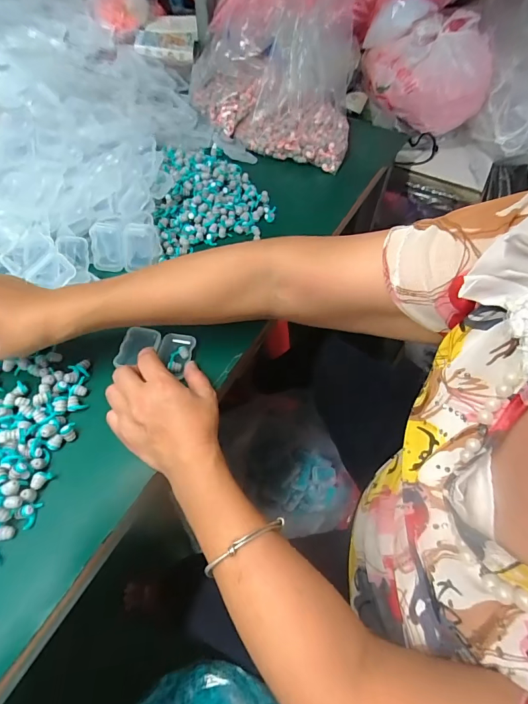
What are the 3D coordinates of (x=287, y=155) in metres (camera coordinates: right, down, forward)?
(0.042, -0.338, 0.653)

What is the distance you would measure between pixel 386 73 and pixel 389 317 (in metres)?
0.71

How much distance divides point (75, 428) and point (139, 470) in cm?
7.7

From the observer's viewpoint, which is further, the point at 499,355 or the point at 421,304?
the point at 421,304

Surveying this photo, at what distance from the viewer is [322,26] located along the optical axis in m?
0.60

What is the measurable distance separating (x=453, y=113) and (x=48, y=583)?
100.0cm

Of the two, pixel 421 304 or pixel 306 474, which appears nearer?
pixel 421 304

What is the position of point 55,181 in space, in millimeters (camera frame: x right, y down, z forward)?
(-260, -212, 484)

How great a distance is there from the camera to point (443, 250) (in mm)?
253

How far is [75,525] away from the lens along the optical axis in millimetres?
322

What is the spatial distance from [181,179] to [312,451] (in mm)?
597

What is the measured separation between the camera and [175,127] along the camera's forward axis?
0.66 meters

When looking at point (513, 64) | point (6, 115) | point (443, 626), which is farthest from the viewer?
point (513, 64)

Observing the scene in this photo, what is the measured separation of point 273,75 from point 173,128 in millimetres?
188

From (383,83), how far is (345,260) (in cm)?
67.2

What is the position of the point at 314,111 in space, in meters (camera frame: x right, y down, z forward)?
(0.093, -0.440, 0.691)

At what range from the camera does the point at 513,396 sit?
0.744 ft

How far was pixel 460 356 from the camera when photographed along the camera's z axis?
0.862 ft

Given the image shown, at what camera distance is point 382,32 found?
761mm

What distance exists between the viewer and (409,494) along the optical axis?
0.29m

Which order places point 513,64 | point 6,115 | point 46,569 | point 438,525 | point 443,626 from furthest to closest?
1. point 513,64
2. point 6,115
3. point 46,569
4. point 438,525
5. point 443,626

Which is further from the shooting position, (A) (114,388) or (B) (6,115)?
(B) (6,115)

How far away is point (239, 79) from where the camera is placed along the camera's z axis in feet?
2.25
